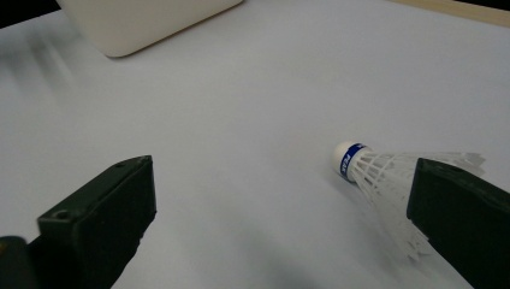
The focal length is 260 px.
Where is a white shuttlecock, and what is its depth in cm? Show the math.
Pixel: (381, 171)
Edge pixels: (400, 248), (409, 153)
Size in the image = √((409 − 400)² + (248 − 153)²) = 95 px
Physical size ≈ 5.3 cm
Depth = focal length × physical size / size in the image = 260 × 5.3 / 95 = 14.5 cm
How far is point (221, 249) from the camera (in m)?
0.165
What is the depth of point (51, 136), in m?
0.259
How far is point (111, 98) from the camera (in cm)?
28.9
